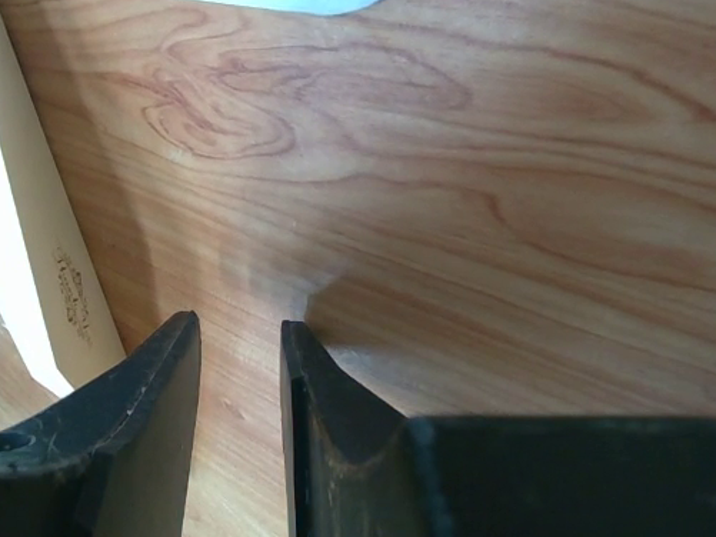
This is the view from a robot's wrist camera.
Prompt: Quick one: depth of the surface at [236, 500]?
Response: 232 millimeters.

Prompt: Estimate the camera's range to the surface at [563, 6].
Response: 83 millimeters.

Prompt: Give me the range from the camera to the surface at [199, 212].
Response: 150 millimeters.

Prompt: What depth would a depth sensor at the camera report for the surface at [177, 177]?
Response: 148 millimeters.

